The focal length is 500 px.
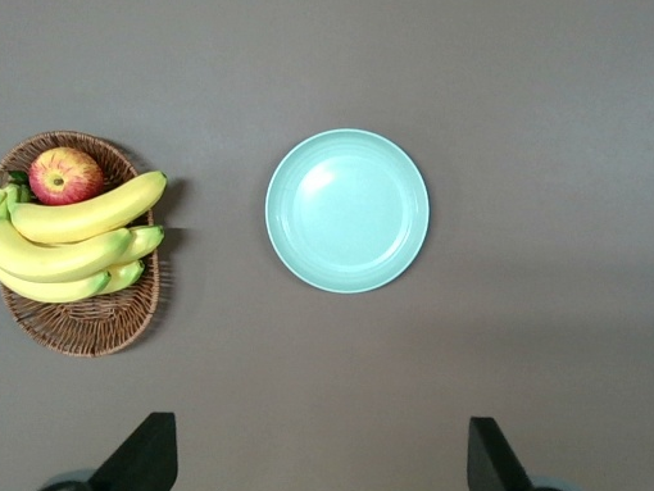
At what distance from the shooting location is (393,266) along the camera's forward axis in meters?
0.61

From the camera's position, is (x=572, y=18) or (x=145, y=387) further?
(x=145, y=387)

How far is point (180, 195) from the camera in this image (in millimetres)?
642

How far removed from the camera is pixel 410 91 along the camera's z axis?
606mm

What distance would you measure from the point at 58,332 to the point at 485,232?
56.1cm

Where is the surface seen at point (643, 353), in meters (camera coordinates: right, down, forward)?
(0.412, 0.141, 0.620)

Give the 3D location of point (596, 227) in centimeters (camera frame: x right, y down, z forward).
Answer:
(34.0, -2.3, 60.7)

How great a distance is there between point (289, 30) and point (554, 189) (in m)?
0.38

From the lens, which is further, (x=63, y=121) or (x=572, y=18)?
(x=63, y=121)

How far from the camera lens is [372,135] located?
0.59 meters

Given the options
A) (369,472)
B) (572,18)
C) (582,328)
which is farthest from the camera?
(369,472)

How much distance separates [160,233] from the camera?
59.5 centimetres

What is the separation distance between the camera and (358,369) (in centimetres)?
65.0

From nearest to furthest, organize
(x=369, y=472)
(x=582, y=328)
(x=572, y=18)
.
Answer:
(x=572, y=18)
(x=582, y=328)
(x=369, y=472)

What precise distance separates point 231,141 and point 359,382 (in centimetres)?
35.1

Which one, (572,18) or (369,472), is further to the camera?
(369,472)

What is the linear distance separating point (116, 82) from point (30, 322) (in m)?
0.32

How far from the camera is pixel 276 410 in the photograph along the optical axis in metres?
0.66

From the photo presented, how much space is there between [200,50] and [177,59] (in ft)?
0.10

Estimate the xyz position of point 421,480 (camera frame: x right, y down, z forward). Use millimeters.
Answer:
(128, 320, 660)

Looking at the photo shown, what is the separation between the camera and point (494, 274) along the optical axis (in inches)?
24.53

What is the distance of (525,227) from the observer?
2.014ft

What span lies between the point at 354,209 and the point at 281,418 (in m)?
0.30
